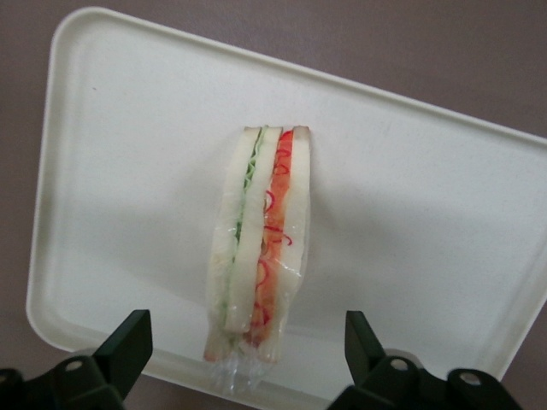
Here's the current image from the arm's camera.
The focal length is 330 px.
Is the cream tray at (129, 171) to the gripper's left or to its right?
The answer is left.
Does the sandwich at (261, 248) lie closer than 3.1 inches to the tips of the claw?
Yes
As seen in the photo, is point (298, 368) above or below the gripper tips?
Point (298, 368) appears below the gripper tips in the photo.
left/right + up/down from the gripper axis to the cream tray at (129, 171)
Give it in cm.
Move the gripper 10 centimetres to the left and 7 centimetres up.
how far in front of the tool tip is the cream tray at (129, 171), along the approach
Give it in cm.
Still 10 centimetres.
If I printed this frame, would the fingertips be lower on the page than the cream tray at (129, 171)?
Yes.
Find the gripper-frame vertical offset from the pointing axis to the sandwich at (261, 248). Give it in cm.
For the arm to point straight at the sandwich at (261, 248), its up/down shift in the end effector's frame is 3 centimetres up.
